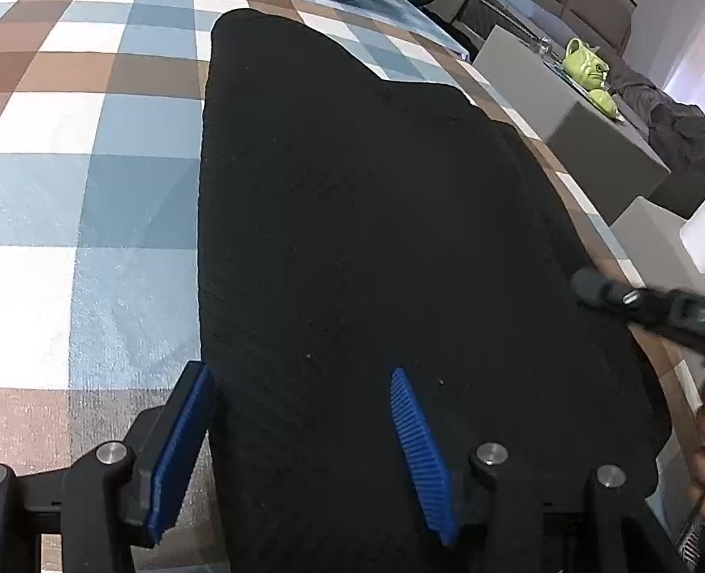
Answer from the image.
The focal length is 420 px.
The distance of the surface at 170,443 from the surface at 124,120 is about 22.3 centimetres.
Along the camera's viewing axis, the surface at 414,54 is 54.0 centimetres out.
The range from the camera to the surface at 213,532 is 12.5 centimetres.
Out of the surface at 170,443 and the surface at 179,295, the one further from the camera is the surface at 179,295.
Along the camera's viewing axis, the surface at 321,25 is 46.6 centimetres out.
